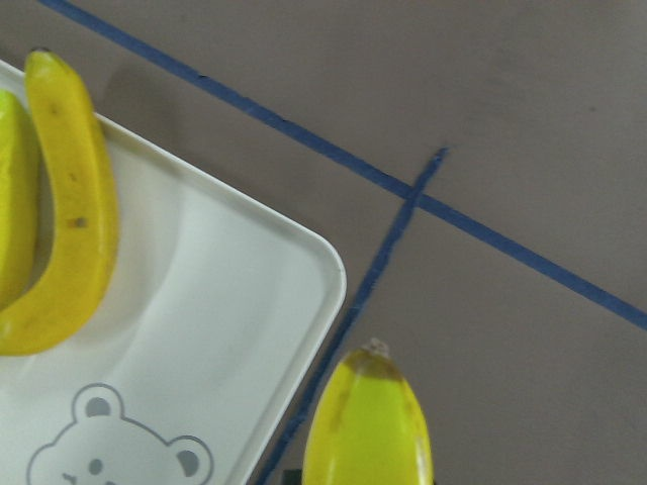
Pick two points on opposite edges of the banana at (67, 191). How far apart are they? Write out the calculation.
True size ≈ 16.4 cm
Endpoints: (52, 346), (79, 77)
Size in pixels = sqrt((79 - 52)^2 + (346 - 77)^2) = 270 px
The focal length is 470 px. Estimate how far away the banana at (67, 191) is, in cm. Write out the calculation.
Distance from the camera = focal length * true size / size in pixels = 470 * 16.4 / 270 = 28.5 cm
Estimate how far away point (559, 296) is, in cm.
31.9
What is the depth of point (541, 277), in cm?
32.0
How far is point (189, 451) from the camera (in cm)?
31.1
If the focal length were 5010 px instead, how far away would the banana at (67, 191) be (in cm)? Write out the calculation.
Distance from the camera = focal length * true size / size in pixels = 5010 * 16.4 / 270 = 304.3 cm
